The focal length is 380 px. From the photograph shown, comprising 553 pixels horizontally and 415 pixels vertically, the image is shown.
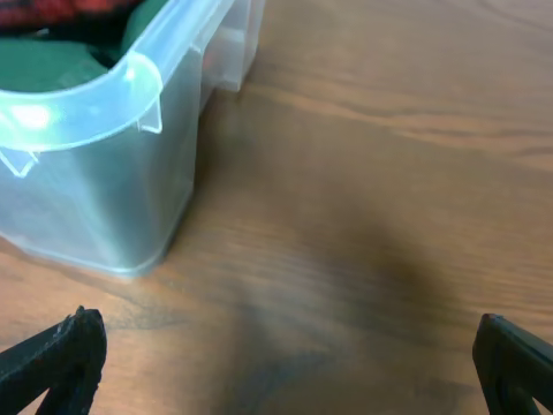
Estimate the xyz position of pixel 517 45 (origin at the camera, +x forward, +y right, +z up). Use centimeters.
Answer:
(40.4, 27.0, 18.1)

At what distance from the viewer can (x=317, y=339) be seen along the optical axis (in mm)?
206

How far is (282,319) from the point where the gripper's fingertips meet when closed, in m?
0.118

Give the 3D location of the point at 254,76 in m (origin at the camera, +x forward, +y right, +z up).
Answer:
(0.318, -0.019, 0.111)

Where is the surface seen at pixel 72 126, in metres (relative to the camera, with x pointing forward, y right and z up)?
(0.100, -0.054, 0.021)

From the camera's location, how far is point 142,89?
0.353ft

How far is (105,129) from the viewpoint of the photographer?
0.338ft

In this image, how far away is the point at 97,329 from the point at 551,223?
30.3 cm

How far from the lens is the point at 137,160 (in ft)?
0.464

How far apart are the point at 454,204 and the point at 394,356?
12.3cm

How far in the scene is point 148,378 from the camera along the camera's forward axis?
7.38 inches

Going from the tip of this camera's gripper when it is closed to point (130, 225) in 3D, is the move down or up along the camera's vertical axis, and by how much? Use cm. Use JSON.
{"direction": "up", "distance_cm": 2.6}

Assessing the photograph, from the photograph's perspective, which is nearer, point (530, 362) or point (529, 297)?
point (530, 362)

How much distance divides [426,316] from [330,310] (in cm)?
5.9

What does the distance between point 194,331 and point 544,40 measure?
488 millimetres

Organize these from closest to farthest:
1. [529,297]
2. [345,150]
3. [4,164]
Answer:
[4,164] < [529,297] < [345,150]

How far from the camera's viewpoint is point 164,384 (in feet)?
0.612

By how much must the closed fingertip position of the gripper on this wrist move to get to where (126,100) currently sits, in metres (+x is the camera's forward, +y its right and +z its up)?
(0.010, -0.045, 0.064)

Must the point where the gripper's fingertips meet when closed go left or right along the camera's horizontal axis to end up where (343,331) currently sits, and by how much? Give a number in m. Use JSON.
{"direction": "right", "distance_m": 0.035}

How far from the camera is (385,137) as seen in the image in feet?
0.971

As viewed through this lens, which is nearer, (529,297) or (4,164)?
(4,164)

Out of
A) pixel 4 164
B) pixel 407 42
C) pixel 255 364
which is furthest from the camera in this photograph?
pixel 407 42

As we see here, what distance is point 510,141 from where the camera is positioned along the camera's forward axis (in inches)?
12.24

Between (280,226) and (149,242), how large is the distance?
8.1 centimetres

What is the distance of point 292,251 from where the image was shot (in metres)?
0.232

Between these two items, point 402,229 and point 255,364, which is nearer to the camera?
point 255,364
